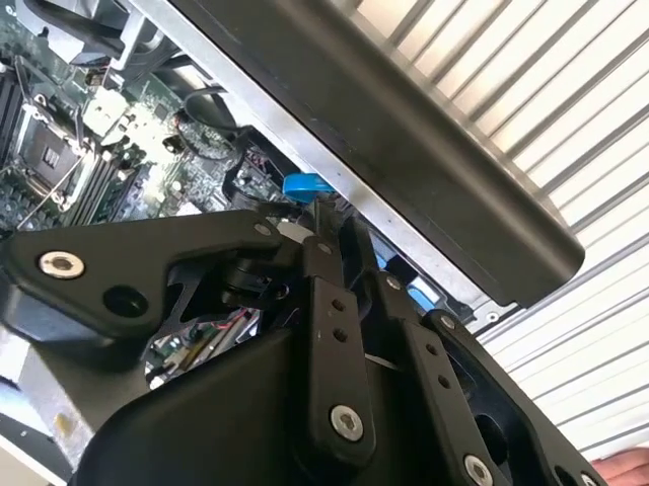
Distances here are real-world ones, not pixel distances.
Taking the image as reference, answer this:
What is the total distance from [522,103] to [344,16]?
18.6cm

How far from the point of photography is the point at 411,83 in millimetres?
149

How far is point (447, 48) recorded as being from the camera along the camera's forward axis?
272 mm

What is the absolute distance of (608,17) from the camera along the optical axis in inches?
9.49

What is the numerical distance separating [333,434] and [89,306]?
0.145 feet

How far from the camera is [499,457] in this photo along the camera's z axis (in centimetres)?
9.1

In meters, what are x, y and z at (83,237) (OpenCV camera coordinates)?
(-0.046, -0.001, 0.077)

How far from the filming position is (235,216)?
0.11 m

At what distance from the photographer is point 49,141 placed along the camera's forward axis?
383 millimetres

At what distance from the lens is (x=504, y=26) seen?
0.26m

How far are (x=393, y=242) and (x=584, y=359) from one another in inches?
11.35

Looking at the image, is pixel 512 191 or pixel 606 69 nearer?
pixel 512 191

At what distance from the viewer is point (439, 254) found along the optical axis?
0.542 ft

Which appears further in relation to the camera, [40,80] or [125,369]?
[40,80]

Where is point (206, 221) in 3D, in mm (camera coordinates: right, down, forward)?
(-30, -5, 102)

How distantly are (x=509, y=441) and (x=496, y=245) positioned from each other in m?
0.08

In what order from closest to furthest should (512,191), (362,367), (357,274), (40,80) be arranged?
(362,367), (357,274), (512,191), (40,80)

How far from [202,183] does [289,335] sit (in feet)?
0.98

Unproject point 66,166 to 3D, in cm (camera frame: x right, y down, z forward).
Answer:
(-25.2, -7.4, 39.1)

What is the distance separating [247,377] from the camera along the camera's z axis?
7.3 centimetres

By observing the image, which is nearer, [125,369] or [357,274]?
[125,369]

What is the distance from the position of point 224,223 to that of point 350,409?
0.190 feet

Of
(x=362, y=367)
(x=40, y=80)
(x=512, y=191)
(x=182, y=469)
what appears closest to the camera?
(x=182, y=469)
